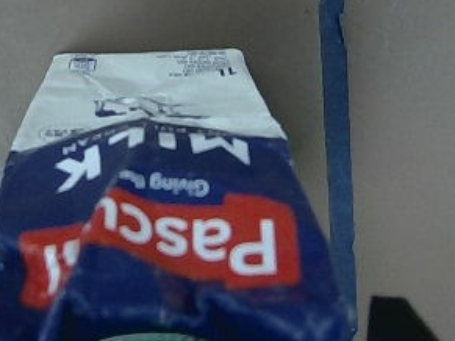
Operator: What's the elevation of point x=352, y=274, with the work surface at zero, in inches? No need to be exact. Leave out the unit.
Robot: 0
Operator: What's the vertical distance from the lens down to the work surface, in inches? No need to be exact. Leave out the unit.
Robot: 11
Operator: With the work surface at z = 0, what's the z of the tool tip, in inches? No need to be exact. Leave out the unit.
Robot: 6
